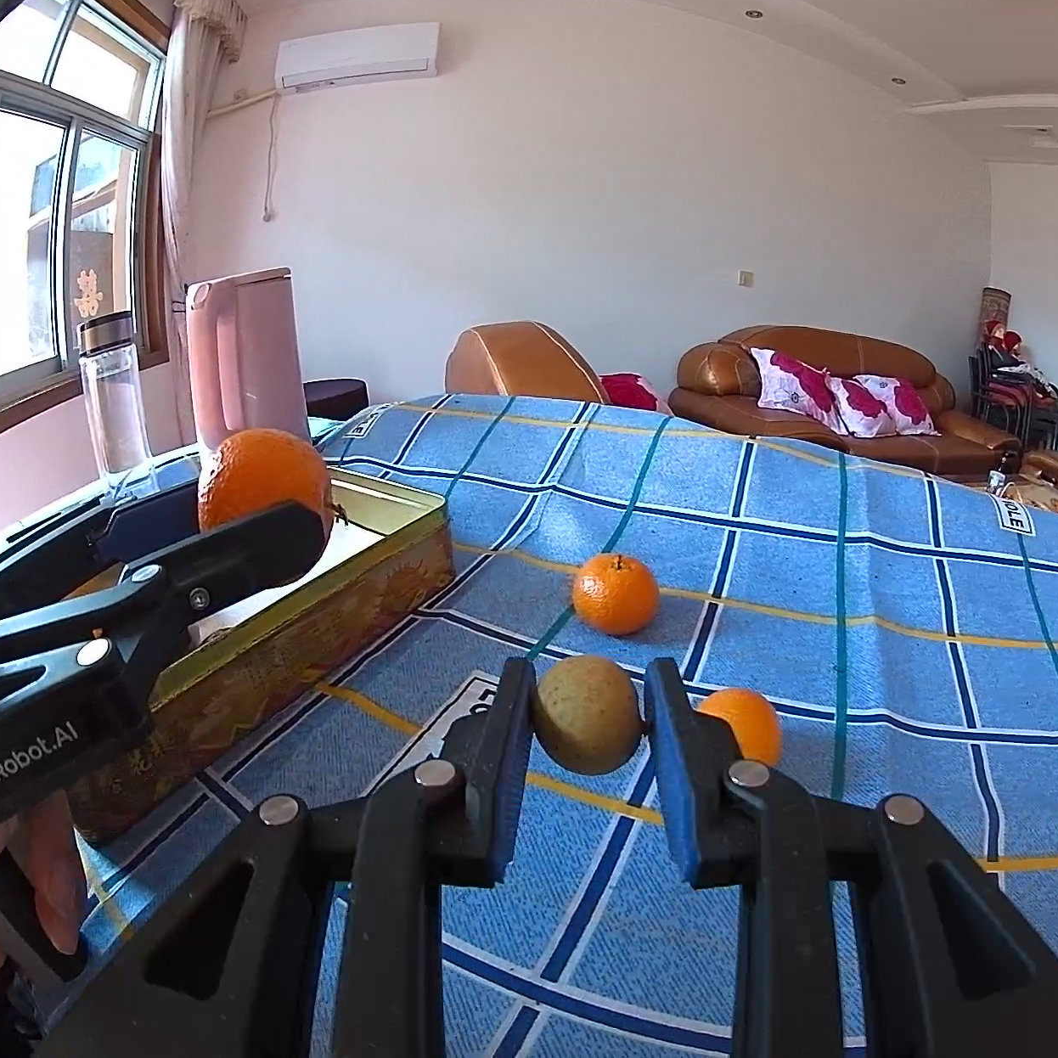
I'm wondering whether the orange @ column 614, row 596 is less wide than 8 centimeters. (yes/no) Yes
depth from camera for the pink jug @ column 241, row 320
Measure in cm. 38.9 centimeters
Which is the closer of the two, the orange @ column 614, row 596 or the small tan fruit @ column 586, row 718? The small tan fruit
